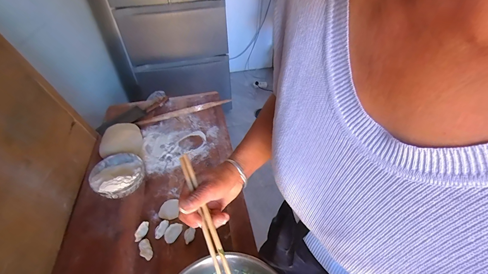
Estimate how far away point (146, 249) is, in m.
0.58
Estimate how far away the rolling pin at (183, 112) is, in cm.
99.8
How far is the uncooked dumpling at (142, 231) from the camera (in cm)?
62.6
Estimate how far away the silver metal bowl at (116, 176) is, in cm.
72.1
